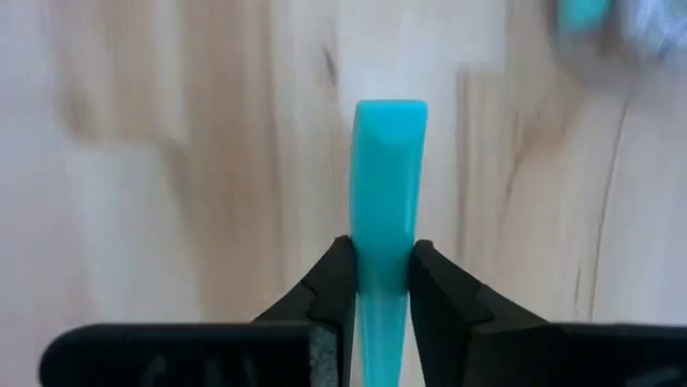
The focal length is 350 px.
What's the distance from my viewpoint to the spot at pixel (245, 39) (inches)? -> 5.3
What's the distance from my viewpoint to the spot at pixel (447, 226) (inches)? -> 6.1
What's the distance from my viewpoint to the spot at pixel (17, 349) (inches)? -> 5.6
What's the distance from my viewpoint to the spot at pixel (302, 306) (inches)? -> 2.5
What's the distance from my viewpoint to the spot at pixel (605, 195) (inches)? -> 6.3
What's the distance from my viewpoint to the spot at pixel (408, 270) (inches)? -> 3.9
